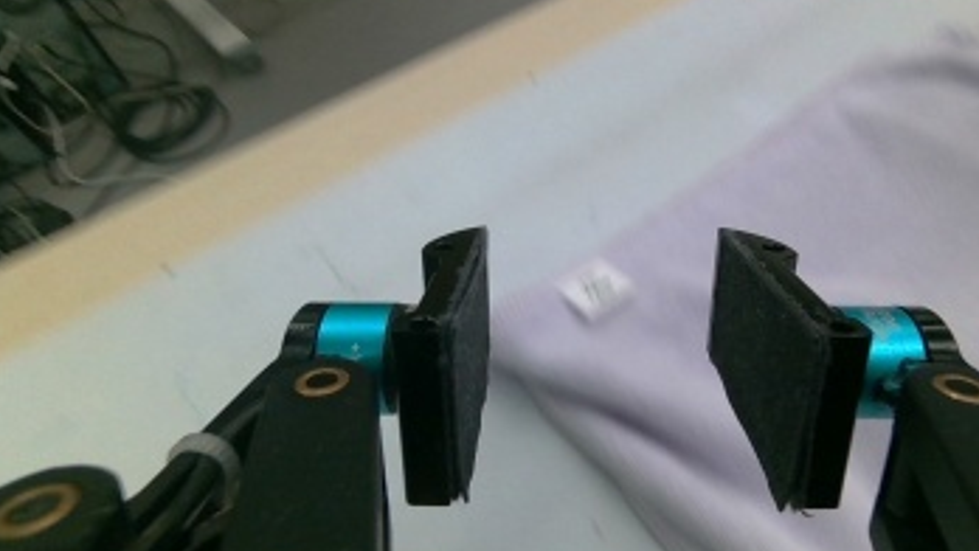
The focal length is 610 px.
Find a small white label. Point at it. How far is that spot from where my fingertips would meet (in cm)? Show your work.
Where the fingertips would meet: pixel (595, 290), depth ≈ 11.4 cm
Small white label: pixel (597, 288), depth ≈ 25.0 cm
Forward = object depth − fingertip depth = 25.0 − 11.4 = 13.6 cm
Right of the fingertips ≈ 1.3 cm
Down from the fingertips ≈ 0.8 cm
Total distance = √(forward² + right² + down²) = √(13.6² + 1.3² + 0.8²) = 13.7 cm
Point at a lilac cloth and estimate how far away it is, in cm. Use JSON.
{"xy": [943, 184], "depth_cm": 27.2}
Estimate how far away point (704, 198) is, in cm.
27.5
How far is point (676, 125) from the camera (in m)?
0.305
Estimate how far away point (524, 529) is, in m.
0.198
